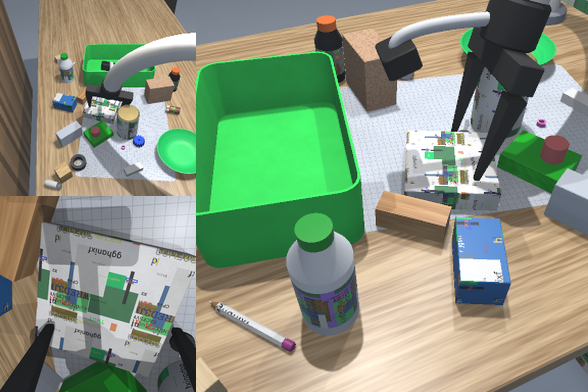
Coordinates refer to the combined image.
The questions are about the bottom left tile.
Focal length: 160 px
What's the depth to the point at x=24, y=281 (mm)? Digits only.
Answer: 178
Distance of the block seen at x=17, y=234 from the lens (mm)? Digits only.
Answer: 128
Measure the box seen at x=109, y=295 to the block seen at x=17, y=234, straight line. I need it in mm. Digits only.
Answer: 86
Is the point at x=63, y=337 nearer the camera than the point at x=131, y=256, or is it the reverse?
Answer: point at x=131, y=256
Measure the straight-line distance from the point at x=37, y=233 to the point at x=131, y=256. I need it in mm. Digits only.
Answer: 83
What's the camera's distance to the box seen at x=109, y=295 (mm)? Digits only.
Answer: 130
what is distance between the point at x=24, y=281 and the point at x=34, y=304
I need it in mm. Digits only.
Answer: 28
